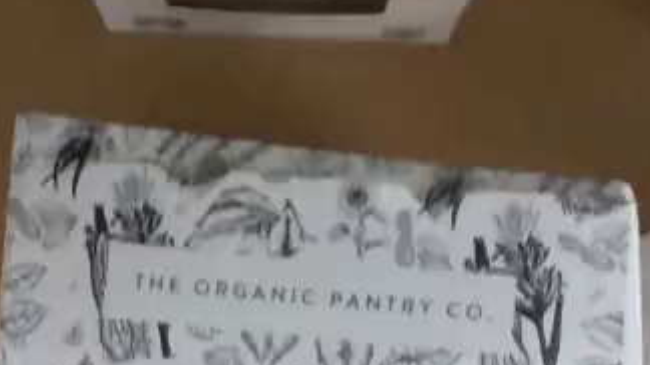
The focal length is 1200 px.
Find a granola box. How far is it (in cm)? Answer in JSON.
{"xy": [380, 319], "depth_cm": 22.5}
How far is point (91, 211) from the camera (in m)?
0.231
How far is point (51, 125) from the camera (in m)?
0.236
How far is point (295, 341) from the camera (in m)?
0.226
